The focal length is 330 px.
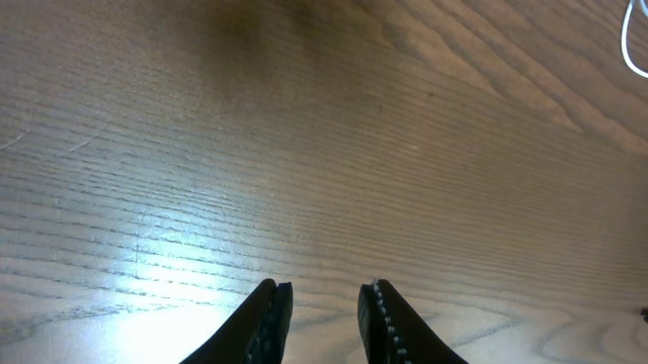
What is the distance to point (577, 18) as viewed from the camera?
245 millimetres

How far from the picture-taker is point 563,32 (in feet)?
0.799

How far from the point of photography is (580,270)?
0.333m

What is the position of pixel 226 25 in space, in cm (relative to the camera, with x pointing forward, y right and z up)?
(16.5, -5.0, 7.9)

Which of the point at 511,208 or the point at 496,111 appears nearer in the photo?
the point at 496,111

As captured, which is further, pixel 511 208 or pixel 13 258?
pixel 511 208

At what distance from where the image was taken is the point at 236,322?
6.8 cm

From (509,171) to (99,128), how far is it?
277mm

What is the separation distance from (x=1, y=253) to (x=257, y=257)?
0.123 m

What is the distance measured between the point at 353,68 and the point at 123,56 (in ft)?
0.392

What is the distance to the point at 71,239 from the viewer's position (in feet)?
0.542

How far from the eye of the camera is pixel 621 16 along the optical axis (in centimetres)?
26.0

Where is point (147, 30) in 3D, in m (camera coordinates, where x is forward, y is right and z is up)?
(0.154, -0.085, 0.072)

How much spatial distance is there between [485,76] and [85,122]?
0.242 metres

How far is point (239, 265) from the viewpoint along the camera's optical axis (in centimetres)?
20.1

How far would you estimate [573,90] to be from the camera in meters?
0.263

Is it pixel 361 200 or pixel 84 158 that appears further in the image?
pixel 361 200
